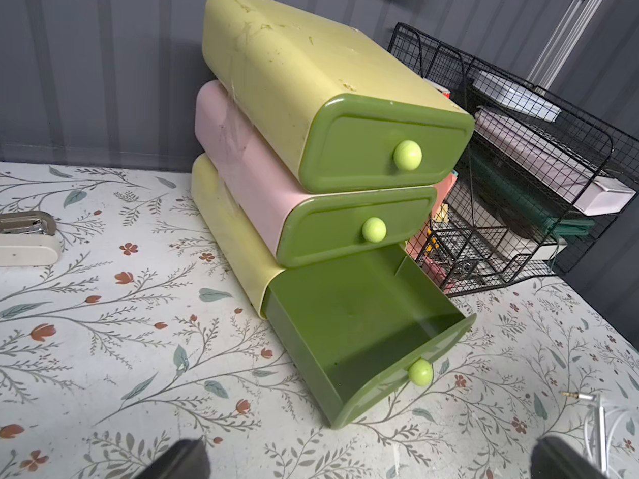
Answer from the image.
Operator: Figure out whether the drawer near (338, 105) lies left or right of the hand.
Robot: Left.
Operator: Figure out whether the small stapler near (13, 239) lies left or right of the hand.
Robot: Left.
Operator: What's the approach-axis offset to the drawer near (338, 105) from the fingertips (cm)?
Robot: Around 18.1 centimeters.
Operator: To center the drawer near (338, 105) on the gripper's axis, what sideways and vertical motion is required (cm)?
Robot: Left 1.6 centimeters, then up 7.2 centimeters.
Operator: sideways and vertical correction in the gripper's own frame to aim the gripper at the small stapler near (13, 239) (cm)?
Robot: Left 29.8 centimeters, then down 2.8 centimeters.
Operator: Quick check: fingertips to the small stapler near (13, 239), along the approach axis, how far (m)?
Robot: Around 0.205 meters.
